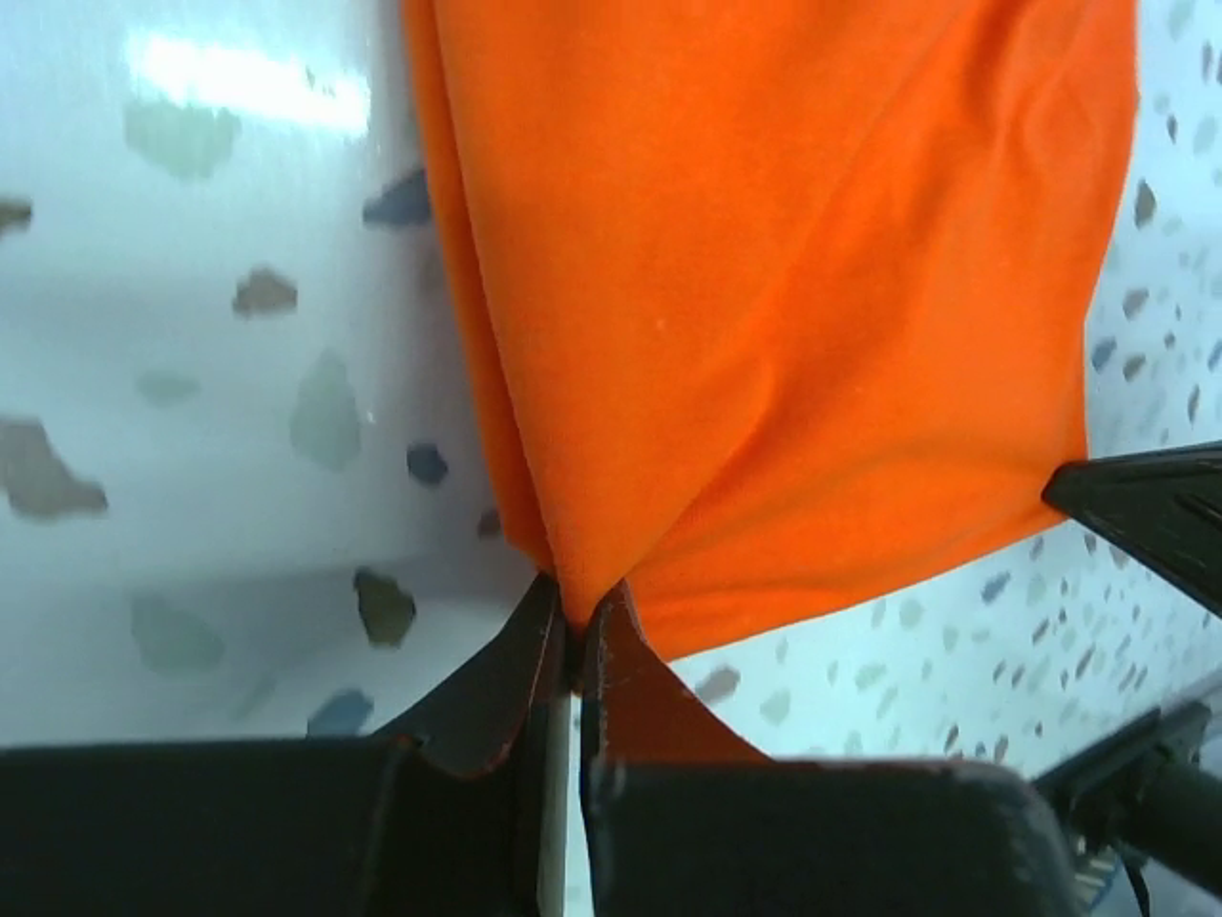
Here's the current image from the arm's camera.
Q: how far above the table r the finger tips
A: Around 0.9 in
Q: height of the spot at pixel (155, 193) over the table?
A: Around 0.0 in
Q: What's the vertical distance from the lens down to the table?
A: Around 5.4 in
